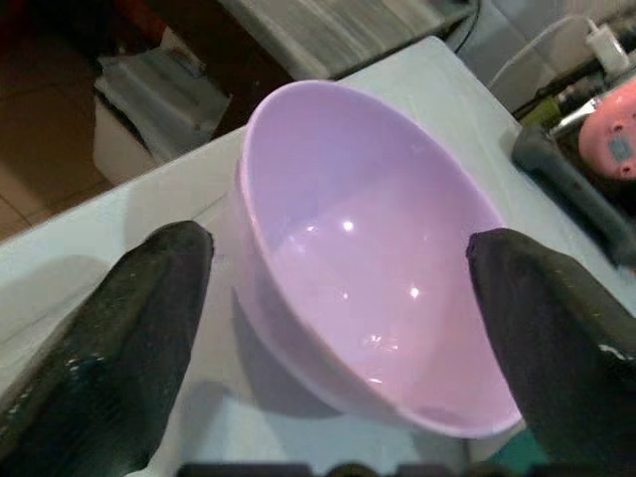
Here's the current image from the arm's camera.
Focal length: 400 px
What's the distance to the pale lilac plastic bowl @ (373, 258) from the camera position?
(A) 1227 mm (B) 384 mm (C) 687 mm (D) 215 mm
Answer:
(D) 215 mm
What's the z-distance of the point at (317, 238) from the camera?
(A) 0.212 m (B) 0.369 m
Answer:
(A) 0.212 m
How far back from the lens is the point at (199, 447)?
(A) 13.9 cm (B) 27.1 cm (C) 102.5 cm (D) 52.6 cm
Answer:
(A) 13.9 cm
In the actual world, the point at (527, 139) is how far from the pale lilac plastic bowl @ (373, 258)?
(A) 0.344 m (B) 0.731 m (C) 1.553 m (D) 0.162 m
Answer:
(A) 0.344 m
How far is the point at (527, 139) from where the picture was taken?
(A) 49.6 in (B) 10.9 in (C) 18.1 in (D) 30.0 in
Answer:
(C) 18.1 in
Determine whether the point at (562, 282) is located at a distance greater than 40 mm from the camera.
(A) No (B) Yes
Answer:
(B) Yes
